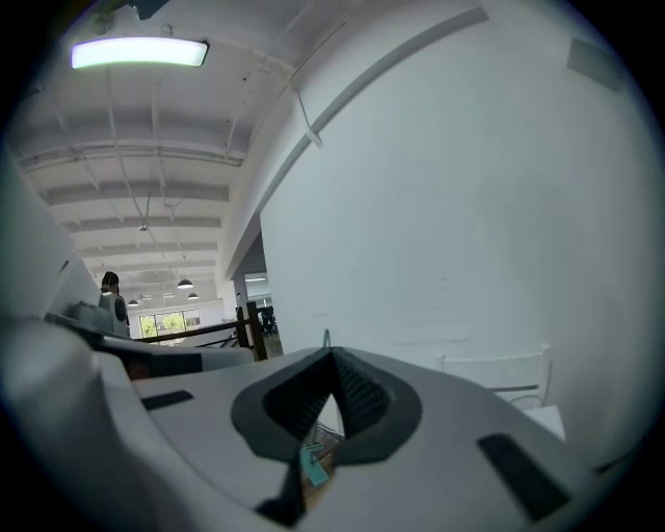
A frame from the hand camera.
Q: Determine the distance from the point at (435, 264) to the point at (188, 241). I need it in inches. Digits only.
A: 269.5
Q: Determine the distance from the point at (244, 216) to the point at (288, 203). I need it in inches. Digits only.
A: 44.0
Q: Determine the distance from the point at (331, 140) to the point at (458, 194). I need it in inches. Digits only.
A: 27.8
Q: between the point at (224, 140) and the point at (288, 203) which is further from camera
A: point at (224, 140)
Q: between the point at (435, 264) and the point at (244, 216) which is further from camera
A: point at (244, 216)
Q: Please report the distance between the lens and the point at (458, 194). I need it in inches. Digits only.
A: 14.5
